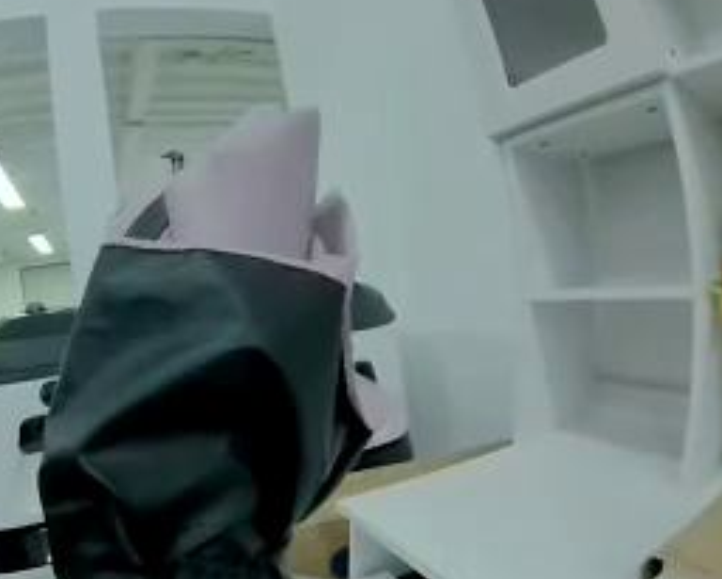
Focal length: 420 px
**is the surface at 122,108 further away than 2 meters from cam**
yes

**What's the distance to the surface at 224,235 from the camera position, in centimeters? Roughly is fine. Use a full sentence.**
In camera coordinates, the surface at 224,235 has a depth of 10 centimeters.

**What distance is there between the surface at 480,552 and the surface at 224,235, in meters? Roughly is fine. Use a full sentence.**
The Euclidean distance from the surface at 480,552 to the surface at 224,235 measures 0.49 meters.

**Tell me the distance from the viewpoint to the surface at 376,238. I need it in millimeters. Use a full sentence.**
The distance between the lens and the surface at 376,238 is 1546 millimeters.

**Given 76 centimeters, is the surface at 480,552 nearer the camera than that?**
yes

